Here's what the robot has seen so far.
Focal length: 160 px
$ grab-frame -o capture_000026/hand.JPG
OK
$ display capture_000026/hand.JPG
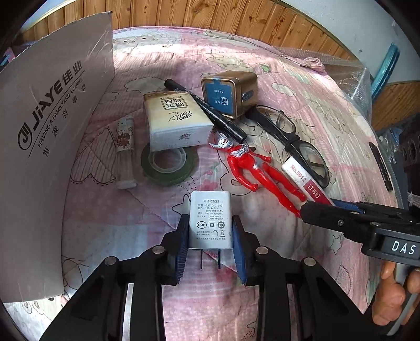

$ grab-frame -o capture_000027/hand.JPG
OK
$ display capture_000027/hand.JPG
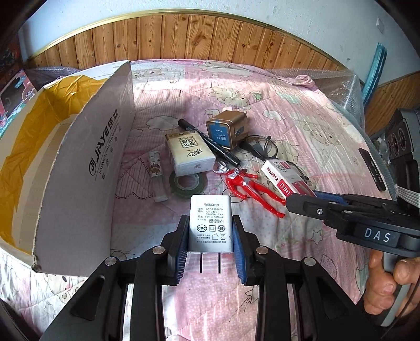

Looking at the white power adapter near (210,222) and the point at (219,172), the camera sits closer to the white power adapter near (210,222).
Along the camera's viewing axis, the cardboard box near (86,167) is 0.120 m out.
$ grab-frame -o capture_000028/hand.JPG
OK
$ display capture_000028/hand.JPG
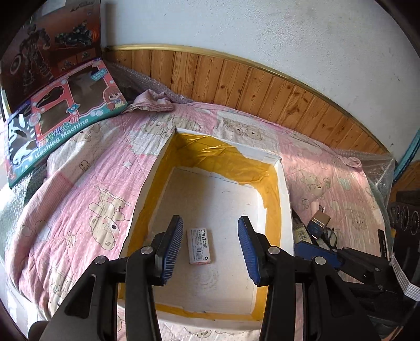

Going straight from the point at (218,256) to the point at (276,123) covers 0.573 m.
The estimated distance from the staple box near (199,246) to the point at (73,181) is 0.342 m.
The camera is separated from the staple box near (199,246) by 0.275 m.
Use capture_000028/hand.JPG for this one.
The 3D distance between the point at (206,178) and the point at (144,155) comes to 0.175 m.
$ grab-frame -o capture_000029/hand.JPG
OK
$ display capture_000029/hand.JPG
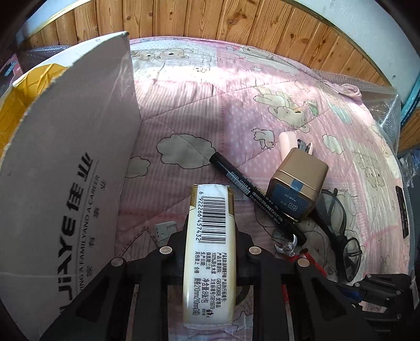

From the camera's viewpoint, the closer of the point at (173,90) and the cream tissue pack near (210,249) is the cream tissue pack near (210,249).
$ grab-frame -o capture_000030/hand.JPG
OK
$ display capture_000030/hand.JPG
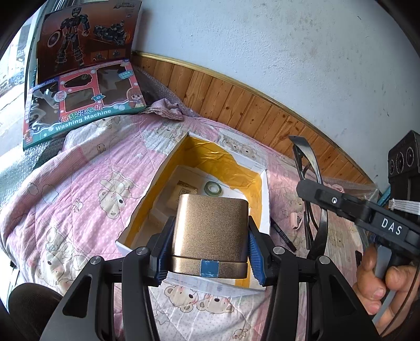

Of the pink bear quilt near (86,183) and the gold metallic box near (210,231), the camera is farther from the pink bear quilt.
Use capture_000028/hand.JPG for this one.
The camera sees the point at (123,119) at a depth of 0.433 m.
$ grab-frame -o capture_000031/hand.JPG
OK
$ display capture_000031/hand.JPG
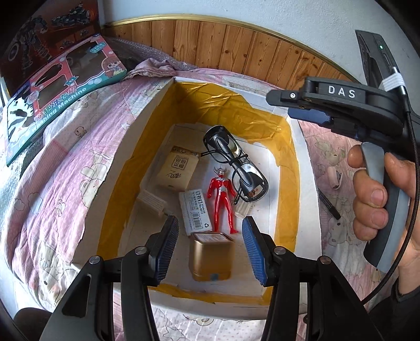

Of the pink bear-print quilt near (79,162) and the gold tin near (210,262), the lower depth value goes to the gold tin.
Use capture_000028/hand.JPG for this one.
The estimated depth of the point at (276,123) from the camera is 0.618 m.
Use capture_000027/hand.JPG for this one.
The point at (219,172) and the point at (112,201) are 0.155 m apart.
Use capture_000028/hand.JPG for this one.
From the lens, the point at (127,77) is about 0.496 m away.
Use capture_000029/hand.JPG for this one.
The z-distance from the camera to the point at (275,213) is 0.147 m.
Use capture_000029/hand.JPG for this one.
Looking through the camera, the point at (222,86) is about 0.244 m away.
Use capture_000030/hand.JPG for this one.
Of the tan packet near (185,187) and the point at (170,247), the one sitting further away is the tan packet near (185,187).
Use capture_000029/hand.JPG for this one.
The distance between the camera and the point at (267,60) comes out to 0.356 m.
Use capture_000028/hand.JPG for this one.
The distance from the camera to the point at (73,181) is 0.295 m.
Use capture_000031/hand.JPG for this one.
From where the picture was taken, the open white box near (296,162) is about 0.209 m away.
